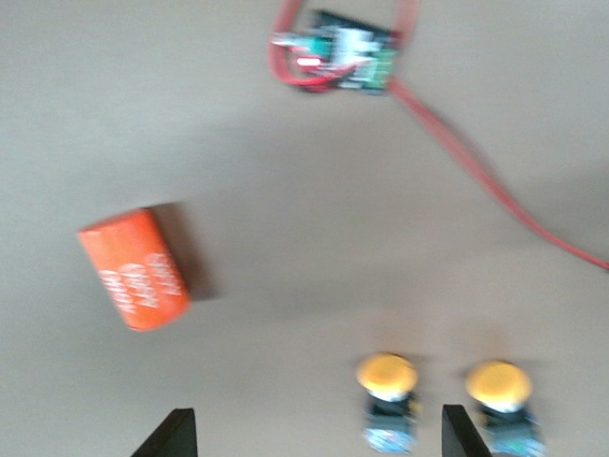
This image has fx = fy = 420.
[request] Q: fingertip offset to the orange cylinder in gripper frame? Round it.
[reply] Using the gripper's own axes, the move from the fingertips to the orange cylinder is 0.14 m to the left, 0.06 m up and 0.13 m forward.
